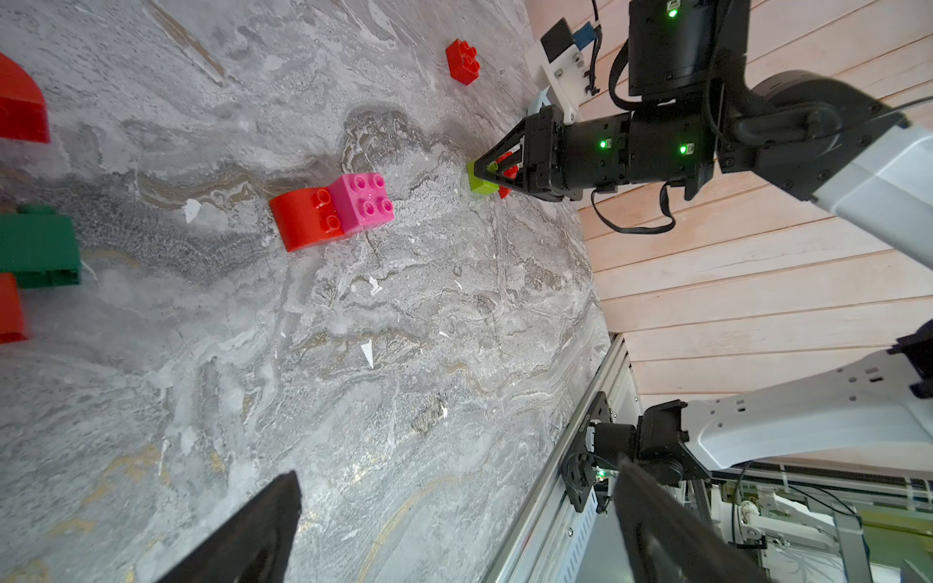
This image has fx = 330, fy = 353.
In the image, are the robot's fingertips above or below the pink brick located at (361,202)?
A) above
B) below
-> B
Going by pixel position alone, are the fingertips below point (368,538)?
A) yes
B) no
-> B
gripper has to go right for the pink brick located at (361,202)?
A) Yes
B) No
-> B
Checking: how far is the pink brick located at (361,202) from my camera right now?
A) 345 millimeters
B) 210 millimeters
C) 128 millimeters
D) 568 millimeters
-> B
